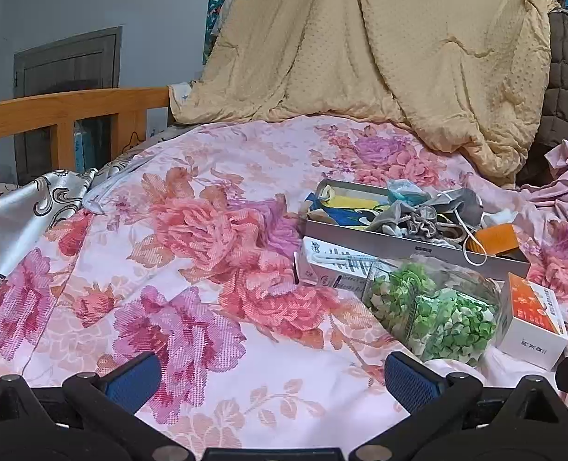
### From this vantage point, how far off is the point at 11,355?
7.4 in

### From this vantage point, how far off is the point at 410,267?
13.3 in

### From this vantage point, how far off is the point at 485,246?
17.1 in

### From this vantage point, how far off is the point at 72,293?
10.3 in

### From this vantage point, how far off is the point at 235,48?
46.6 in

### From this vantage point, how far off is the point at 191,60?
55.6 in

